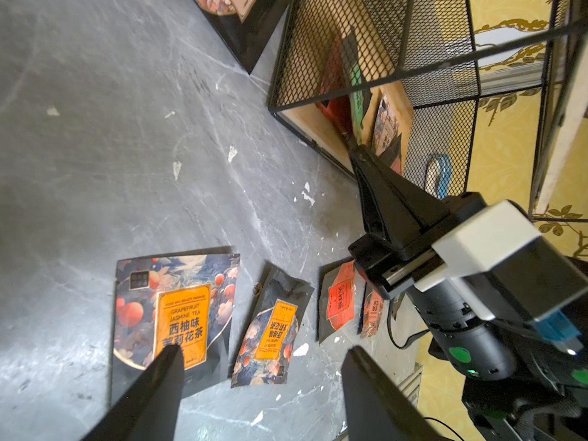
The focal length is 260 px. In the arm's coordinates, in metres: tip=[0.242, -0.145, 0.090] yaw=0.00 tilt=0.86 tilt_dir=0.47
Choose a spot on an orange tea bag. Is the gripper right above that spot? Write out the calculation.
Orange tea bag: pixel (175, 310)
Where the gripper would land: (161, 294)
Offset right in the picture: about 0.008 m
Offset up in the picture: about -0.011 m
Picture right, in the arm's axes = (cos(yaw), sin(yaw)) = (cos(0.00), sin(0.00)) = (1.000, 0.000)
Picture up, in the arm's axes = (-sin(yaw), cos(yaw)) = (0.000, 1.000)
Move = offset right * picture right + offset up * picture up = 0.008 * (1.000, 0.000) + (-0.011) * (0.000, 1.000) = (0.008, -0.011) m
Target = tip + move = (0.242, -0.145) + (0.008, -0.011) = (0.250, -0.156) m
Length of the move = sqrt(0.008^2 + (-0.011)^2) = 0.014 m
Lined up (within 0.02 m)? 0.014 < 0.02, so yes
